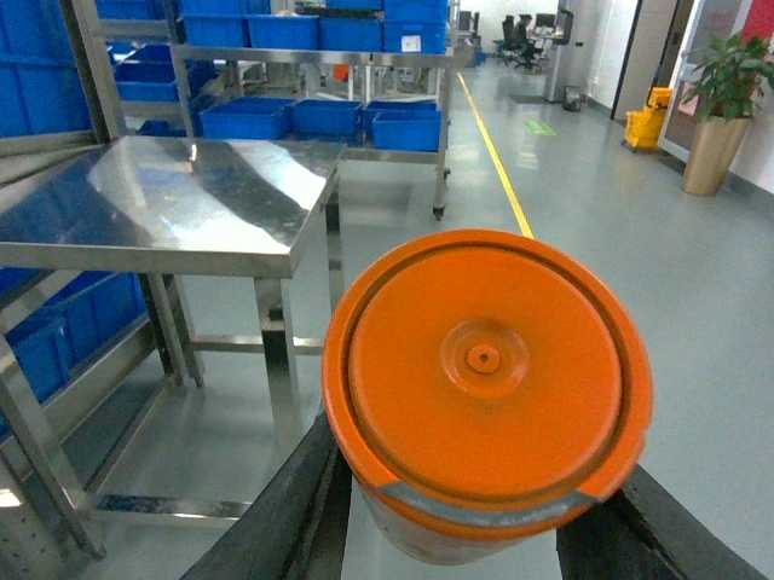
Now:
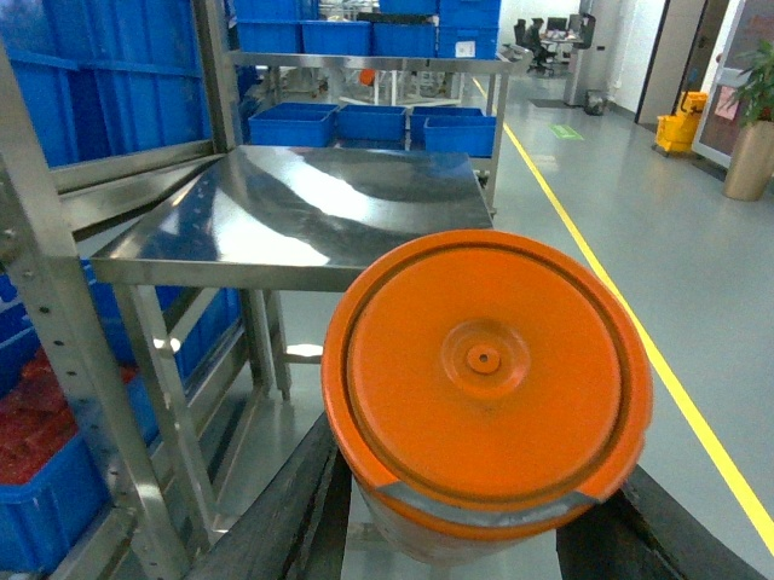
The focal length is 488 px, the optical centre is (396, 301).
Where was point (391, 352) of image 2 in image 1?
moved
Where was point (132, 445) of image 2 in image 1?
out of view
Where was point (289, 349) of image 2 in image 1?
[199, 337]
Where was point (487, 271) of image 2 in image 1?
moved
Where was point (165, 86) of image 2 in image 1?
[29, 76]
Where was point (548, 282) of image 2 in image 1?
on the gripper
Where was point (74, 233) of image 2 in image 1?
out of view
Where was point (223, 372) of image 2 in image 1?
[120, 358]
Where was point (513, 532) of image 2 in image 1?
on the gripper
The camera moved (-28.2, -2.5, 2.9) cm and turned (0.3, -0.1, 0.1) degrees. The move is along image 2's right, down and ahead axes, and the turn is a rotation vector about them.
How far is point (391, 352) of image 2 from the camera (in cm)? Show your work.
Match in image 1: it moved, so can't triangulate
Depth ≈ 6.6 cm
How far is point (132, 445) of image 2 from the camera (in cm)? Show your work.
Match in image 1: out of view, so can't triangulate
Depth ≈ 73.9 cm
